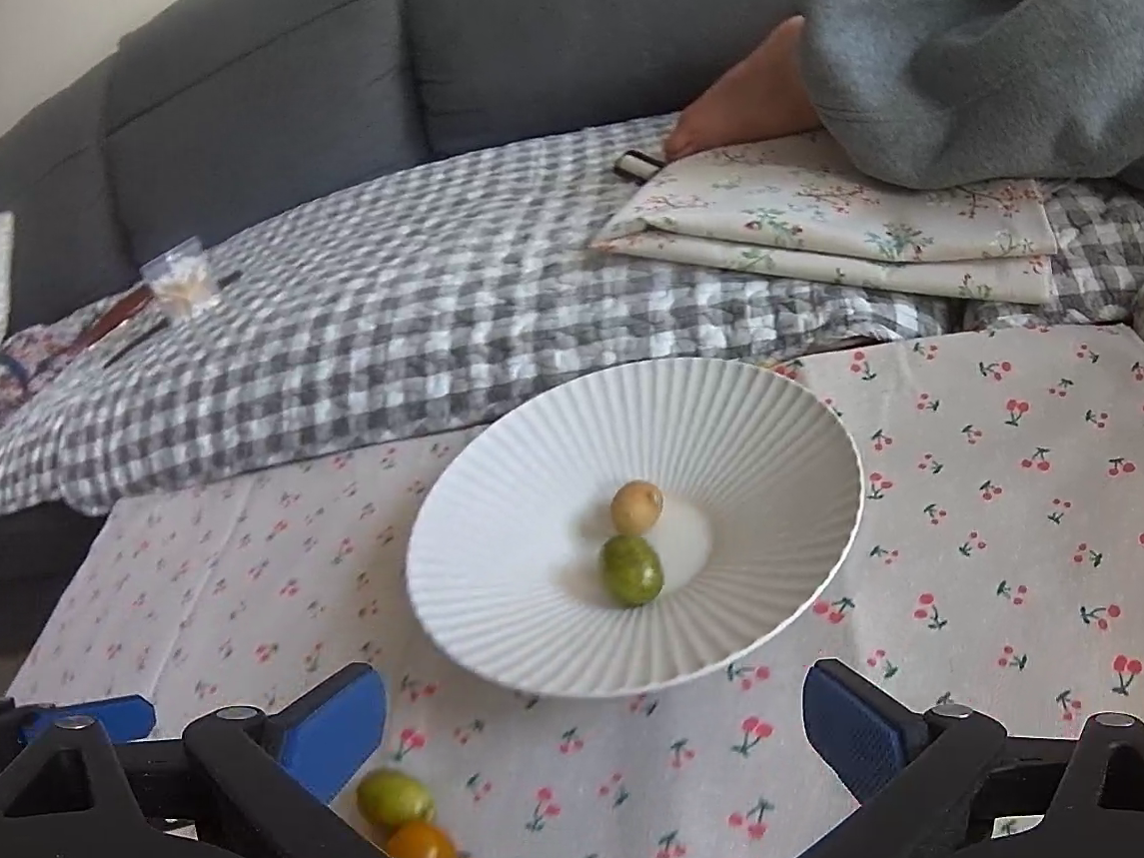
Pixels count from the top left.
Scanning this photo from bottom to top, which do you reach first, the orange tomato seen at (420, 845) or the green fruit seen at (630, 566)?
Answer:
the orange tomato
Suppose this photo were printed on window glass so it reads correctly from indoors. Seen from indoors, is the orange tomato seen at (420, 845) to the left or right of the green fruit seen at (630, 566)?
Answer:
left
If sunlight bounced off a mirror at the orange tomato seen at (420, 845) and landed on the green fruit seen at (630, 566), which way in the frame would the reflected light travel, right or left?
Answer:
right
